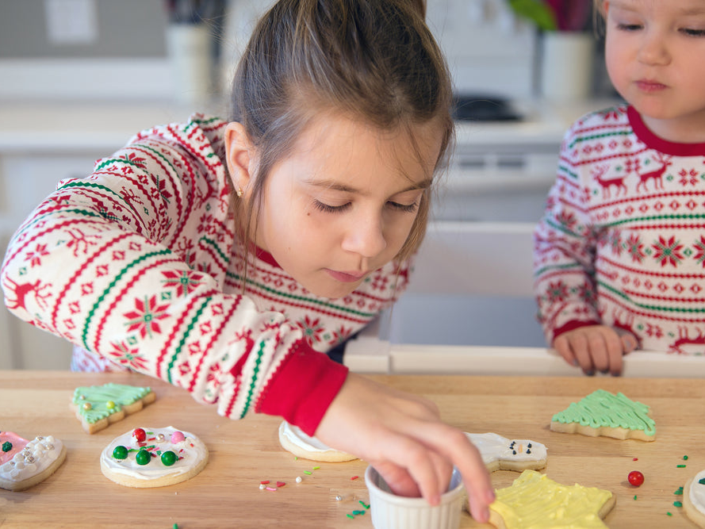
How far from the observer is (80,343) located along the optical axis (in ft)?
1.97

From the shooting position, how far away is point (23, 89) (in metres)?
2.40

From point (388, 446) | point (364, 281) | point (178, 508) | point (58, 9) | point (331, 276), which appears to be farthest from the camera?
point (58, 9)

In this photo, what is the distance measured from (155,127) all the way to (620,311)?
30.8 inches

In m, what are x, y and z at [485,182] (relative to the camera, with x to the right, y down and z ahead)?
(0.34, -0.21, 1.89)

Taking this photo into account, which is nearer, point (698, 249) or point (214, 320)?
point (214, 320)

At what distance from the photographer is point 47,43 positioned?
94.5 inches

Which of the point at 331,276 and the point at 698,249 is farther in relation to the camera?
the point at 698,249

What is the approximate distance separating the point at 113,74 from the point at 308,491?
2.06m

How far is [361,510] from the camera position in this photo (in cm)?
65

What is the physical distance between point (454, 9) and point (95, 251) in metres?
2.05

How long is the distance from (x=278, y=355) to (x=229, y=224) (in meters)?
0.45

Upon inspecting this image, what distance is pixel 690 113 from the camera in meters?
1.09

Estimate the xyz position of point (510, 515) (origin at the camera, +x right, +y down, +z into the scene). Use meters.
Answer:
(0.13, 0.21, 0.63)

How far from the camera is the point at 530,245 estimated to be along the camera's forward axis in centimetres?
131

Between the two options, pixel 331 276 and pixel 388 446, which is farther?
pixel 331 276

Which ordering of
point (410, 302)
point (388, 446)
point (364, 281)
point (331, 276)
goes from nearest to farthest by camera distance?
point (388, 446)
point (331, 276)
point (364, 281)
point (410, 302)

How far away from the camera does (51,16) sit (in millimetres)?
2376

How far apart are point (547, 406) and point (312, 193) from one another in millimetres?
359

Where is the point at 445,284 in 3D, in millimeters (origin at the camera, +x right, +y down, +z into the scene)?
(174, 37, 1383)

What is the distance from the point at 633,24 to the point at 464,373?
21.3 inches

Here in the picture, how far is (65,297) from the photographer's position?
0.59m

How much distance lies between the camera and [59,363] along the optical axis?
2.07m
